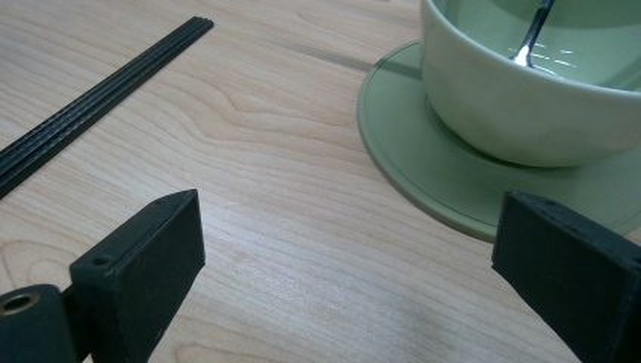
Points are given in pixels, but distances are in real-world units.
1. How far do you reckon pixel <286, 304> is from pixel <622, 220>?
Pixel <286, 304> and pixel <622, 220> sit about 15 cm from each other.
2. How far do you reckon pixel <232, 327> is from pixel <489, 303>?
Pixel <232, 327> and pixel <489, 303> sit about 10 cm from each other.
3. How far do you reckon pixel <174, 348> is from pixel <449, 192>?
Pixel <174, 348> and pixel <449, 192> sit about 13 cm from each other.
4. Taking 6.7 cm as the threshold, is pixel <232, 327> beyond it from the camera?
Yes.
5. Which is nearer in depth, pixel <622, 220> or pixel <139, 277>?
Measured from the camera, the closer of pixel <622, 220> and pixel <139, 277> is pixel <139, 277>.
6. Would you say pixel <286, 304> or pixel <449, 192> is farther from the camera?
Between pixel <286, 304> and pixel <449, 192>, the greater distance from the camera belongs to pixel <449, 192>.
7. Estimate the distance between the camera and pixel <489, 303>.
The range from the camera to pixel <489, 303> is 13 cm.
8. Quick sanity check: pixel <174, 348> more than 20 cm out from the camera?
No.
